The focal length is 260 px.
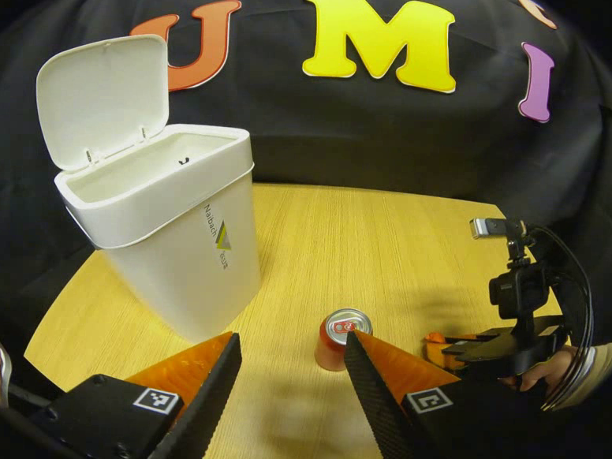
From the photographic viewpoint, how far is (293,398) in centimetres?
26.3

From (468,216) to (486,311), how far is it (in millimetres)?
316

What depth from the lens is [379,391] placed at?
0.080m

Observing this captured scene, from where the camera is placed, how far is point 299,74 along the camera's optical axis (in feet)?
1.385

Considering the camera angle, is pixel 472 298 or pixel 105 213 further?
pixel 472 298

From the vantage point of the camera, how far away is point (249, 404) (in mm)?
251

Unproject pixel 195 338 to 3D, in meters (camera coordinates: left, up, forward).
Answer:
(0.154, -0.175, 0.300)

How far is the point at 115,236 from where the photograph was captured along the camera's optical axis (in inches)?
5.97

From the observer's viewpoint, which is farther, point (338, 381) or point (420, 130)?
point (420, 130)

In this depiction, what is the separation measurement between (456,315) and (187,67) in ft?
2.597

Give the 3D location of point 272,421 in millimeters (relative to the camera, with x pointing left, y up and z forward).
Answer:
(41, -281, 233)

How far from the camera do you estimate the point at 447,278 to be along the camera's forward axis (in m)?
0.443

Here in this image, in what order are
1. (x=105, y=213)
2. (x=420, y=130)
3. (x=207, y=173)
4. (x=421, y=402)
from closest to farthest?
(x=421, y=402) < (x=105, y=213) < (x=207, y=173) < (x=420, y=130)

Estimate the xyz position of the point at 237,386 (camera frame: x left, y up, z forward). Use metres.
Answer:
(0.091, -0.242, 0.272)

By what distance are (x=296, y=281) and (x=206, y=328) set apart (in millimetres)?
182

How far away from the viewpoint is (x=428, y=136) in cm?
49.2

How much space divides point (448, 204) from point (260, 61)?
2.006 feet

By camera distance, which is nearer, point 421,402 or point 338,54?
point 421,402

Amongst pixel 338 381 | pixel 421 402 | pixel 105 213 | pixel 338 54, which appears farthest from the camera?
pixel 338 54

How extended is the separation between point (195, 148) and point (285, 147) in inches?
11.15

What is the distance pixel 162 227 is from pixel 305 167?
0.465 m

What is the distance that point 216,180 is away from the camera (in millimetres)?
219

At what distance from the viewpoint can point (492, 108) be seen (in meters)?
0.404
